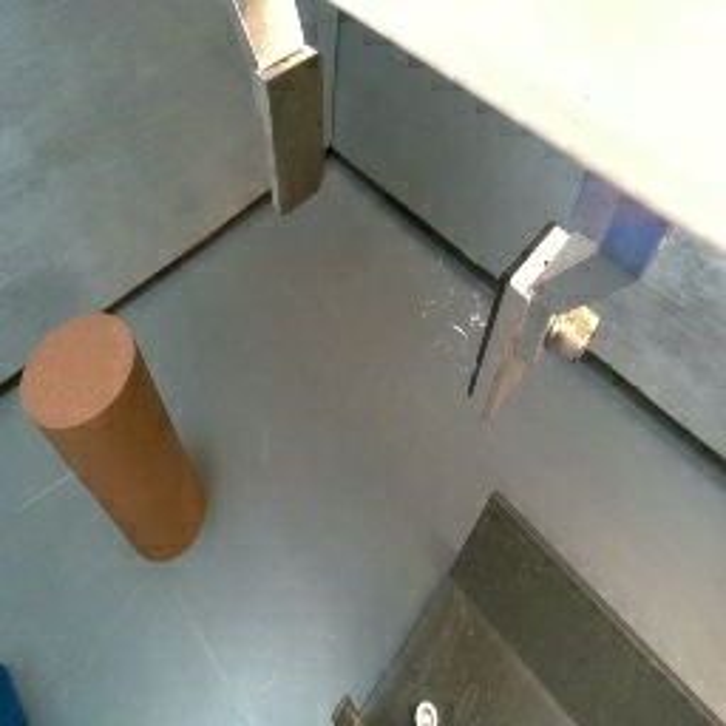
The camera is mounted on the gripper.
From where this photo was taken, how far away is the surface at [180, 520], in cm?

21.6

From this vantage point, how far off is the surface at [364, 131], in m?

0.363

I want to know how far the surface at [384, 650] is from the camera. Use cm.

21.0

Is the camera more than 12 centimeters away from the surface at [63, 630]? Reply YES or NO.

YES

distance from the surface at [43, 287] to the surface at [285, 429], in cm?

17.2

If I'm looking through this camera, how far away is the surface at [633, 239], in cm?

8.6

